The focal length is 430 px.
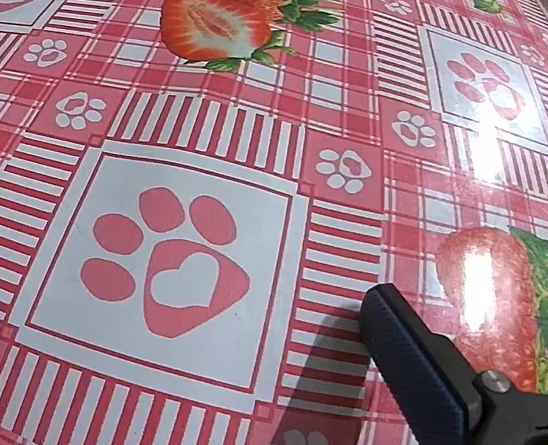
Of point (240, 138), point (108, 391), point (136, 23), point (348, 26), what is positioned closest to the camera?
point (108, 391)

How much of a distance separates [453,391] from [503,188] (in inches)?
4.44

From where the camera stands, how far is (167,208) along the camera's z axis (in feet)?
0.422

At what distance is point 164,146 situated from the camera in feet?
0.457

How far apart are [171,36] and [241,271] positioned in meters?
0.109

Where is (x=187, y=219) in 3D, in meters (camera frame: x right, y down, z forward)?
(-0.026, -0.001, 0.128)

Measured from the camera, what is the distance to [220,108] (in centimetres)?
15.1

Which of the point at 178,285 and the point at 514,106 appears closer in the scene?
the point at 178,285

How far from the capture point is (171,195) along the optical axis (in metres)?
0.131

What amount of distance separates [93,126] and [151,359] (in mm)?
84

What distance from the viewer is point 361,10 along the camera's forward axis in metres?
0.203

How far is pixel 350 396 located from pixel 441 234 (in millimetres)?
64

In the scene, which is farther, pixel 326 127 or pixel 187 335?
pixel 326 127

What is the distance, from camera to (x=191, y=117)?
0.147m

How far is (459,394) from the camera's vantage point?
0.073 meters

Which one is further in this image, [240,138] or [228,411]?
[240,138]

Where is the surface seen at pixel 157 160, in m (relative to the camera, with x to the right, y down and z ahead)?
(-0.038, -0.020, 0.136)

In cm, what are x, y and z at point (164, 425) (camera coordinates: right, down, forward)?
(-2.5, 5.2, 9.9)

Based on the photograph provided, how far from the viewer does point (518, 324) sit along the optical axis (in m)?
0.132

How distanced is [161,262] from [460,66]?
0.174 metres

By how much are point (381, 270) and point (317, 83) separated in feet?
0.264

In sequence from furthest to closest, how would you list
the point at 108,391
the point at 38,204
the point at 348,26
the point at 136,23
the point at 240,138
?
1. the point at 348,26
2. the point at 136,23
3. the point at 240,138
4. the point at 38,204
5. the point at 108,391

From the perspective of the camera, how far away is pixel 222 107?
15.2 centimetres
